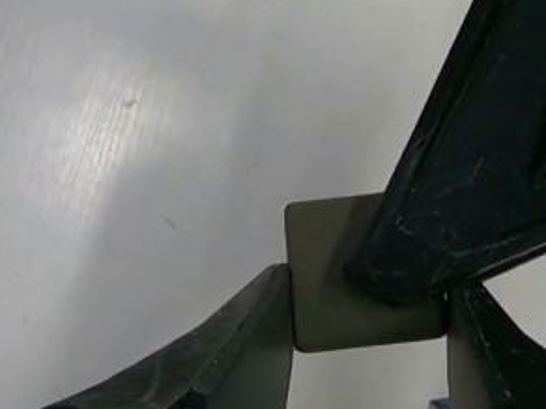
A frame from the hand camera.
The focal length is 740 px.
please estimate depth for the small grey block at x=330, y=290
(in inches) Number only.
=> 5.6
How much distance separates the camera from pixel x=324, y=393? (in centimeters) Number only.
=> 37.6
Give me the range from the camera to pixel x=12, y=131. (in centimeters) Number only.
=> 33.6
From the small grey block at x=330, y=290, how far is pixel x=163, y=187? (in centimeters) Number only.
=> 22.3
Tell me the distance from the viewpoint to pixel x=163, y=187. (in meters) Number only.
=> 0.356
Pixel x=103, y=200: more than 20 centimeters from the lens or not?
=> yes
